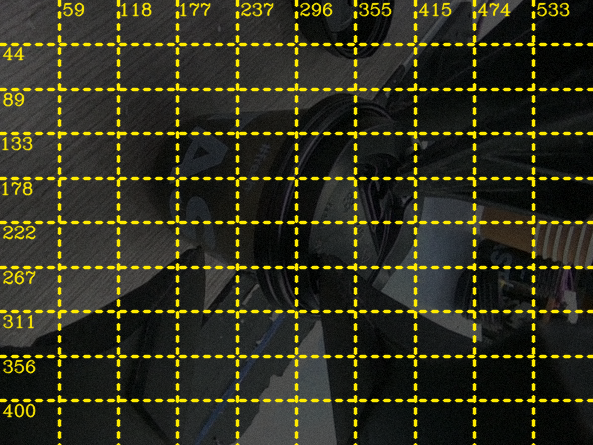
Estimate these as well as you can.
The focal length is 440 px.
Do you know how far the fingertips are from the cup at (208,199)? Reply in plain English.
Distance is 3.6 centimetres.
